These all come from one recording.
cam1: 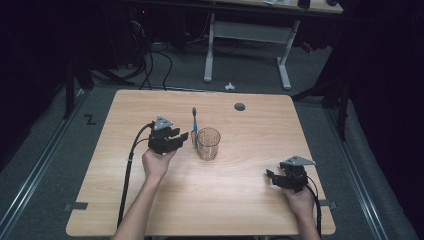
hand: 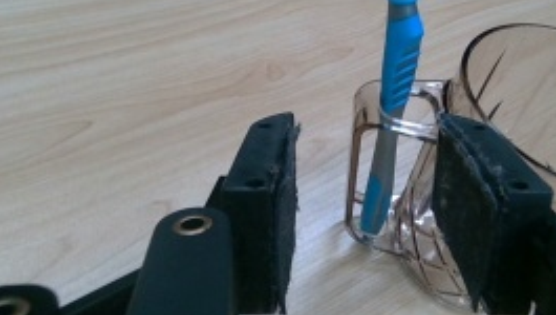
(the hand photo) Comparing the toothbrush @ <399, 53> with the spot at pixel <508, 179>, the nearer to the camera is the spot at pixel <508, 179>.
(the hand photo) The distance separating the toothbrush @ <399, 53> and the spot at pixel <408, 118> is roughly 1.3 in.
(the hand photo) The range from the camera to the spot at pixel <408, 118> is 6.0 in.
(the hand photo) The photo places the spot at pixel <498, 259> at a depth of 2.9 in.
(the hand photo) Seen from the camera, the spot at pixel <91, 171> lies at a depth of 8.9 in.
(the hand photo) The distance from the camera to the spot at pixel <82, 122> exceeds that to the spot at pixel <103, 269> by 1.8 in.
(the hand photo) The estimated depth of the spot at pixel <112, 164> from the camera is 9.0 in.
